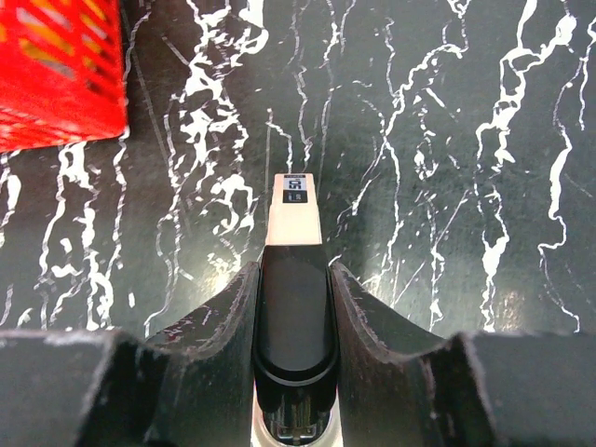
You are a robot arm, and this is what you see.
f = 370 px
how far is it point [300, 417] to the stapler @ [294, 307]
3.5 centimeters

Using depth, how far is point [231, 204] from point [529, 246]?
21.1 centimeters

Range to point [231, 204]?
27.1 centimeters

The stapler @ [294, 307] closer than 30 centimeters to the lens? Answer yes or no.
Yes

